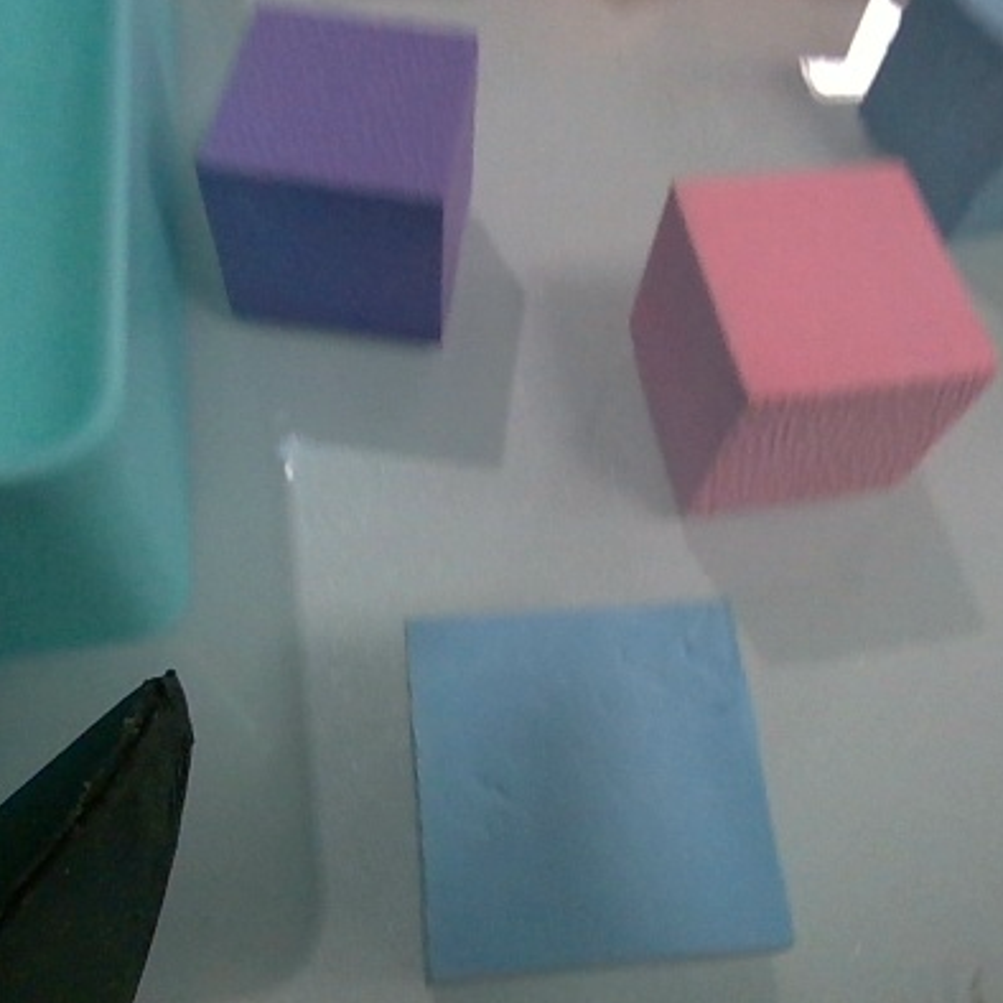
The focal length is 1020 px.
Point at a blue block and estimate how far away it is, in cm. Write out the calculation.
Location: (589, 757)
Edge pixels: (589, 612), (609, 963)
Span in pixels = √((609 - 589)² + (963 - 612)²) = 352 px
True span ≈ 5.8 cm
Distance from the camera = focal length · true span / span in pixels = 1020 · 5.8 / 352 = 16.8 cm
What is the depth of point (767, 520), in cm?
26.8
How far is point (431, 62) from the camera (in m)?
0.251
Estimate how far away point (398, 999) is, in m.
0.208
